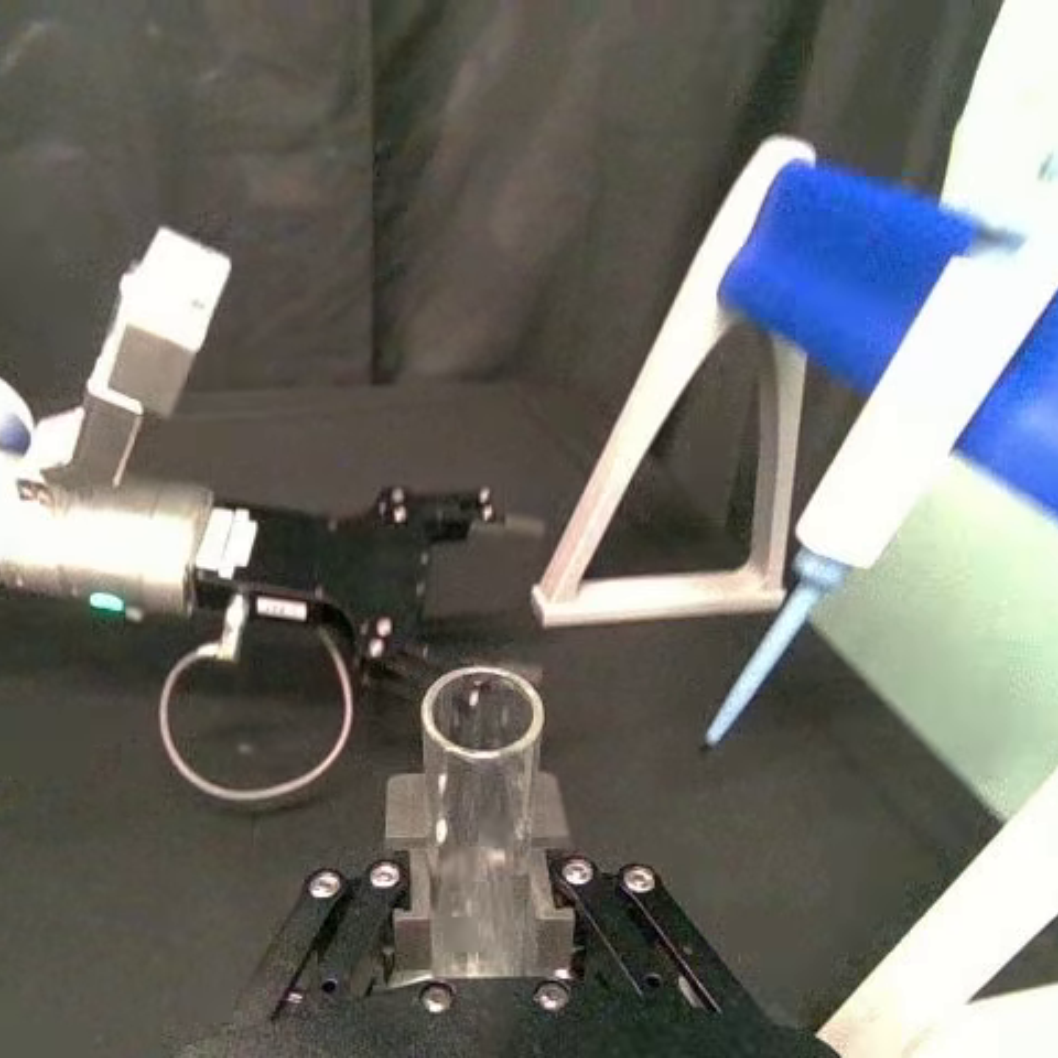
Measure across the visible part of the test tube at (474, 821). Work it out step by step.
Real size ≈ 1.6 cm
Endpoints: (430, 821), (530, 821)
Size in the image = 530 − 430 = 100 px
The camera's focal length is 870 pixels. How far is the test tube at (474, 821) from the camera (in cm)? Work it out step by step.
Depth = focal length × real size ÷ size in the image = 870 × 1.6 ÷ 100 = 13.9 cm
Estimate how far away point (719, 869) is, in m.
0.395
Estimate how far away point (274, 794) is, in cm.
37.4
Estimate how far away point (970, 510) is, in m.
0.763
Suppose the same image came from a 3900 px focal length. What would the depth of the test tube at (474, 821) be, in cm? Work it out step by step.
Depth = focal length × real size ÷ size in the image = 3900 × 1.6 ÷ 100 = 62.4 cm
